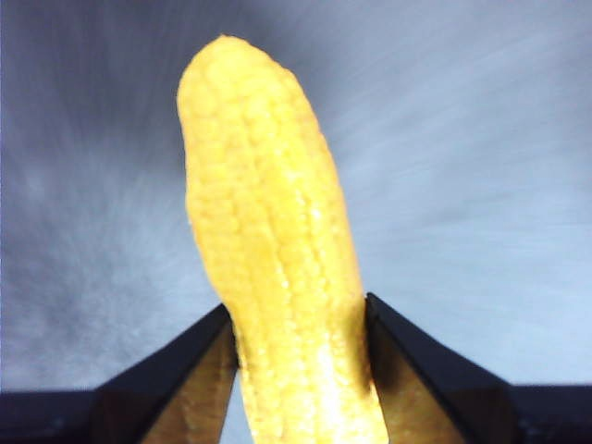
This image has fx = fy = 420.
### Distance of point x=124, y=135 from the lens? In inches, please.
6.8 inches

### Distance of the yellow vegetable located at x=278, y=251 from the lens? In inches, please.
4.3 inches

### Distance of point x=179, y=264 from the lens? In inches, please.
7.6 inches

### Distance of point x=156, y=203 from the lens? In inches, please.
7.2 inches

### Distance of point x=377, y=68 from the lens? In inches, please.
7.5 inches

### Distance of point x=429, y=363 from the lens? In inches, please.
4.0 inches

